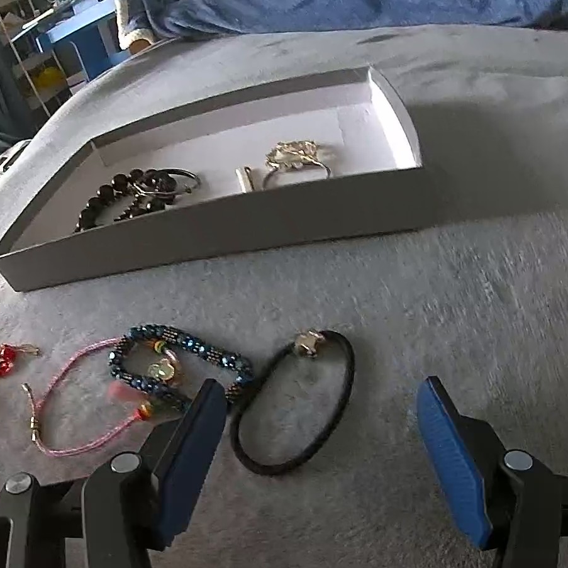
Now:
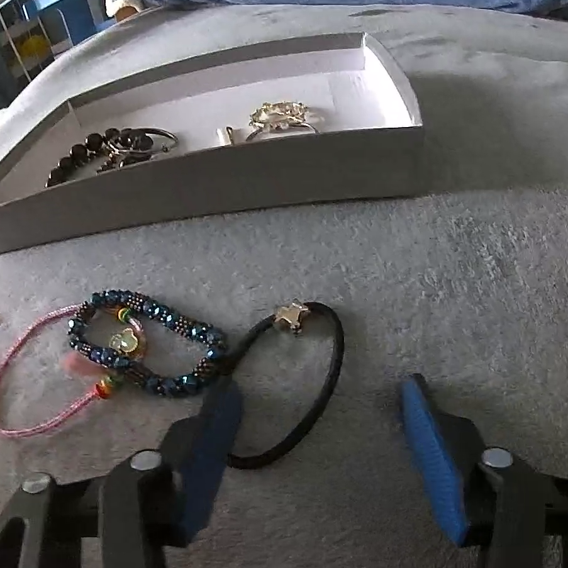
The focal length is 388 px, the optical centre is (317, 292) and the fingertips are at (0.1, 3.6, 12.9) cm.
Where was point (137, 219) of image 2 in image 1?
[167, 259]
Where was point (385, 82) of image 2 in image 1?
[391, 117]
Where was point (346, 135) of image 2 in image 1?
[355, 177]
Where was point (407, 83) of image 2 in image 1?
[410, 121]
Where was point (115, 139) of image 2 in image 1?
[140, 180]
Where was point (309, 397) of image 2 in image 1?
[324, 413]
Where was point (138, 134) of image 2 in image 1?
[162, 175]
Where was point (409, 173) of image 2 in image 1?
[414, 207]
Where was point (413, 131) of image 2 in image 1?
[416, 170]
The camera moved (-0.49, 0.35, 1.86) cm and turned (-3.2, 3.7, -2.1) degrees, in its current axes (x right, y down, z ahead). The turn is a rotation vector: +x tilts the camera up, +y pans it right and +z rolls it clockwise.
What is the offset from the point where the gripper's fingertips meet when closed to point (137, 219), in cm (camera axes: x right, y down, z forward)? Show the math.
Same point in image 1: (167, 259)
Lens distortion: too large to triangulate
Depth by eye ≈ 18.1 cm
Right of the camera ≈ -9.2 cm
Down from the camera ≈ -3.7 cm
Offset = (right, down, depth) − fingertips = (-9.2, -3.7, 18.1) − (0.1, 3.6, 12.9) = (-9.3, -7.3, 5.2) cm
Between the fingers? no
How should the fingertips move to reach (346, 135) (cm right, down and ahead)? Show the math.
Same point in image 1: (355, 177)
Lens distortion: too large to triangulate
Depth by eye ≈ 15.1 cm
Right of the camera ≈ 1.2 cm
Down from the camera ≈ -6.5 cm
Offset = (right, down, depth) − fingertips = (1.2, -6.5, 15.1) − (0.1, 3.6, 12.9) = (1.1, -10.1, 2.2) cm
Between the fingers? no
